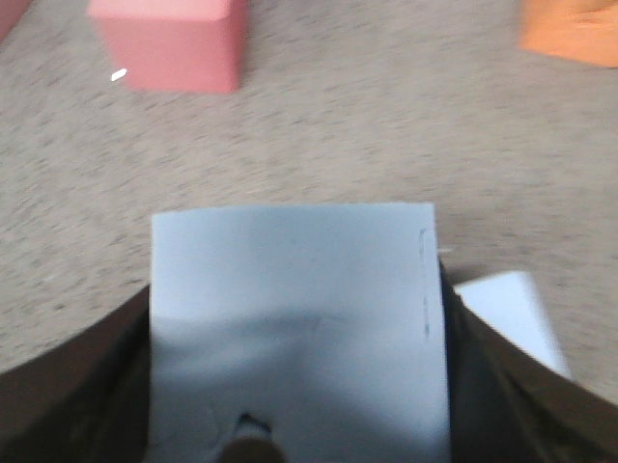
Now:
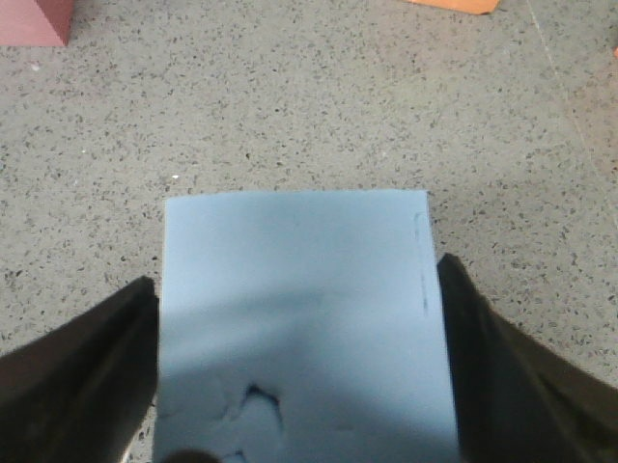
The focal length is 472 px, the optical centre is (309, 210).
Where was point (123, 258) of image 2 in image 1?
hidden
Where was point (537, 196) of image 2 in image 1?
out of view
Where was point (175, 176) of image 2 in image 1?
hidden
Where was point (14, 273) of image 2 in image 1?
hidden
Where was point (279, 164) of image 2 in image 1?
hidden
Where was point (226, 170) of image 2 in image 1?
hidden
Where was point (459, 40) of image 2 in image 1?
[593, 91]
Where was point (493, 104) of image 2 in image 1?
out of view
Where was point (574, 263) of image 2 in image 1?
out of view
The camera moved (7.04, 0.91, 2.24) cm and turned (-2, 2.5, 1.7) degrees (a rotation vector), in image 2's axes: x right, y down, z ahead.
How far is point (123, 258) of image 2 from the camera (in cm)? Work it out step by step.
Match in image 1: hidden, so can't triangulate
Estimated depth ≈ 21.6 cm
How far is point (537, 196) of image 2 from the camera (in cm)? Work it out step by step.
Match in image 1: out of view, so can't triangulate
Estimated depth ≈ 23.7 cm
